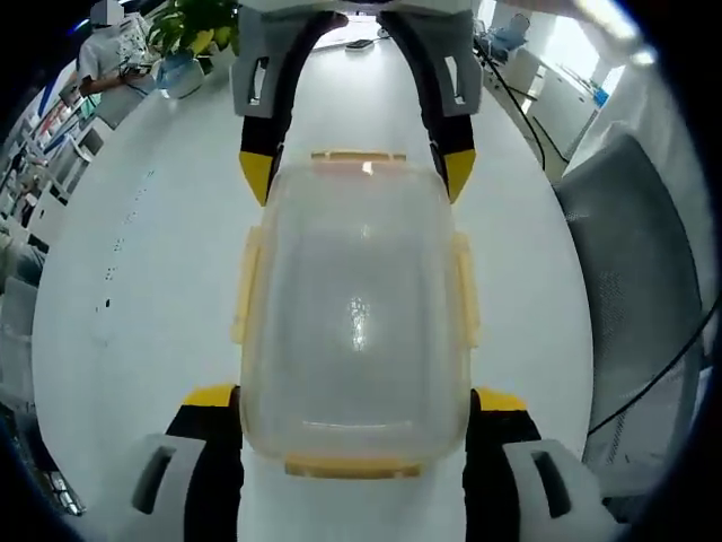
Input: Say which is more distant from the camera: the point at (274,473) or the point at (173,290).
[A] the point at (173,290)
[B] the point at (274,473)
Output: [A] the point at (173,290)
Input: The point at (509,186) — depth?
[A] 123 millimetres
[B] 34 millimetres
[C] 65 millimetres
[D] 235 millimetres
Output: [D] 235 millimetres
Input: In terms of distance from the camera, by what margin does the point at (496,244) exceed the point at (451,106)?
[A] 69 millimetres
[B] 114 millimetres
Output: [B] 114 millimetres
Input: Please report the distance between the lens and the point at (552,356).
[A] 329 millimetres
[B] 166 millimetres
Output: [B] 166 millimetres
